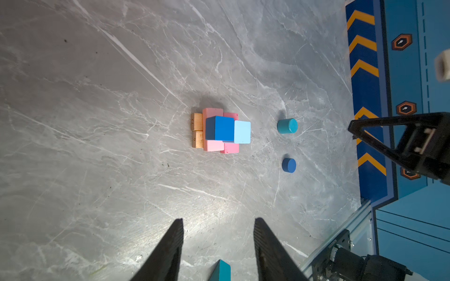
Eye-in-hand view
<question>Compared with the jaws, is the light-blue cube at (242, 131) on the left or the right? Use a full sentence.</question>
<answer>For alignment with the light-blue cube at (242, 131), the direction of travel is right.</answer>
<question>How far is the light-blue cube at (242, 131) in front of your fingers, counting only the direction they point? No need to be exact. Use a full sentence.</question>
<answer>Moving straight along its axis, the tool tip reaches the level of the light-blue cube at (242, 131) after 6 inches.</answer>
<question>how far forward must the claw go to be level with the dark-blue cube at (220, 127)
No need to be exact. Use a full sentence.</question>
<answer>In the pointing direction, the distance still to close between the jaws and the dark-blue cube at (220, 127) is 5 inches.</answer>
